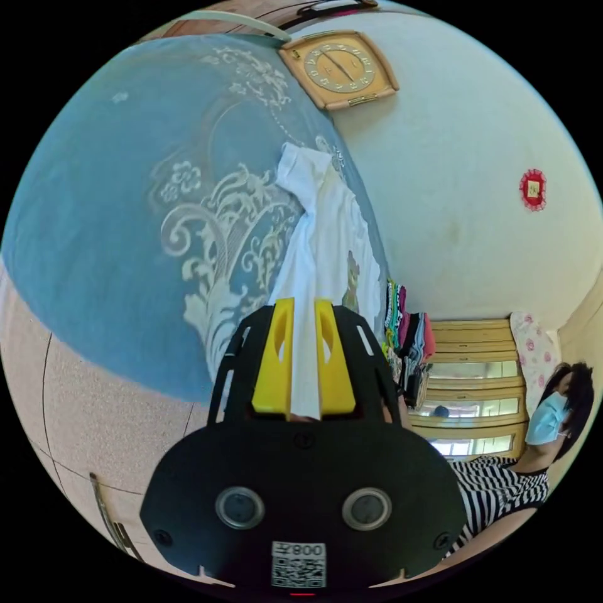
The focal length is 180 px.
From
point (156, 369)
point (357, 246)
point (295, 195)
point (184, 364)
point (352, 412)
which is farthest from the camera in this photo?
point (357, 246)

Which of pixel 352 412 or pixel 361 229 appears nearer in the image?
pixel 352 412

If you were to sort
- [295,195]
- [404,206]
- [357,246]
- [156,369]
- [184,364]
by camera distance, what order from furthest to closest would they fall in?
1. [404,206]
2. [357,246]
3. [295,195]
4. [184,364]
5. [156,369]

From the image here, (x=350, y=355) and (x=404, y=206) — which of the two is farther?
(x=404, y=206)

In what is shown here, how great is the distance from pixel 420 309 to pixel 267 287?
1.917 meters

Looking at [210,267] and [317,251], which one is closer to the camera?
[210,267]

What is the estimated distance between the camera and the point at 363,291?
2.183 feet

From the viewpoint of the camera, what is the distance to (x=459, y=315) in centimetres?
151.0

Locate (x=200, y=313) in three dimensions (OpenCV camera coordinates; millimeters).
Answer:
(-113, 7, 172)

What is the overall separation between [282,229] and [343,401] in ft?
0.942

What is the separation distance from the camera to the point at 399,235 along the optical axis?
3.409ft

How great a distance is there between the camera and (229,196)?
0.197m

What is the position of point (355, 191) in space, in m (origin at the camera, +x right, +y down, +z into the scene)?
(0.231, -0.511, 0.673)

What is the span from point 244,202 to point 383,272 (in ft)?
3.517

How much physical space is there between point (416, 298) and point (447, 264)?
0.525 metres

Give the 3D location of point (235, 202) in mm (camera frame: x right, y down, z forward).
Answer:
(-94, -141, 205)

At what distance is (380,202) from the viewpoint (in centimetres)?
88.1

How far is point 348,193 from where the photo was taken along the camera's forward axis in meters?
0.572

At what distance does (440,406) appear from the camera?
129.3 centimetres

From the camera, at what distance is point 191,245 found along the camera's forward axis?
16.2cm

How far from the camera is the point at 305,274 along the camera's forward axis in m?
0.320

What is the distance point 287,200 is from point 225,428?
35.0 centimetres

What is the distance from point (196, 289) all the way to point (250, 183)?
0.180m
